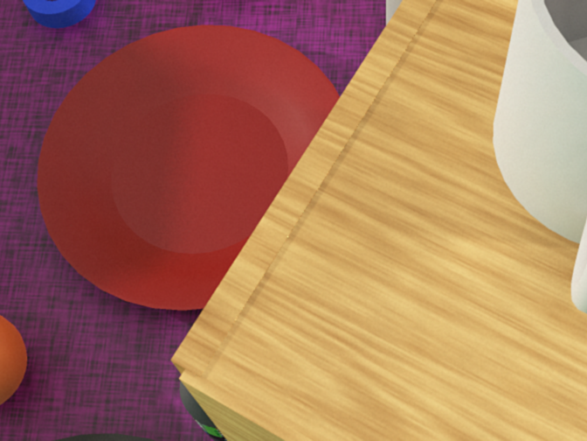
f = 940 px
Depth order question: does point (473, 47) come after point (167, 362) going away from the camera?
(a) Yes (b) No
(b)
Estimate how far point (473, 47) lies from the plate at (176, 158) in the physical scene.
(a) 0.280m (b) 0.397m
(b)
What is the depth value of the plate at (176, 158)?
(a) 4.770m (b) 0.694m (c) 2.509m (d) 1.319m
(b)
What's the 3D distance point (172, 241) to point (560, 237)?
(a) 0.708m (b) 0.409m
(b)
What's the depth to point (172, 241)?
(a) 0.371m (b) 0.666m
(b)
